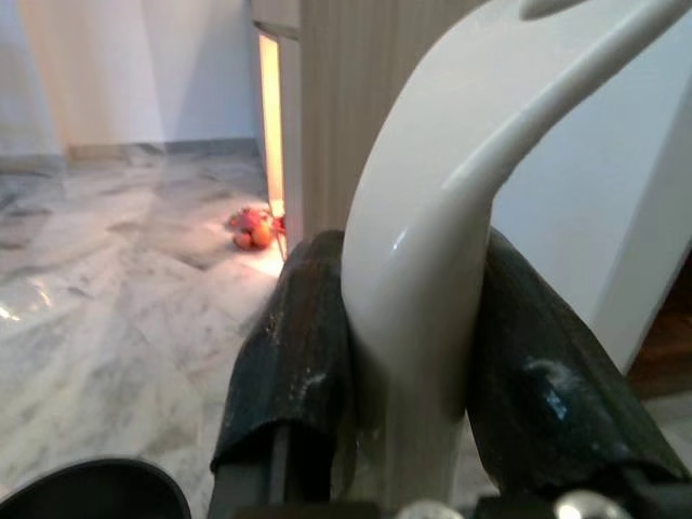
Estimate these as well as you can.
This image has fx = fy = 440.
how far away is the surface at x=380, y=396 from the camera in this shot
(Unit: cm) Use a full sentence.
In this image, the depth of the surface at x=380, y=396 is roughly 6.6cm.
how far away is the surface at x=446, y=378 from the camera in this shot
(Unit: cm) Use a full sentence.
In this image, the depth of the surface at x=446, y=378 is roughly 6.6cm.
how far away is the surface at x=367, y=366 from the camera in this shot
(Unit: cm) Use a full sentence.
In this image, the depth of the surface at x=367, y=366 is roughly 6.4cm.
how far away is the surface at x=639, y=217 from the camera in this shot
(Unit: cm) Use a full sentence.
In this image, the depth of the surface at x=639, y=217 is roughly 71.3cm.
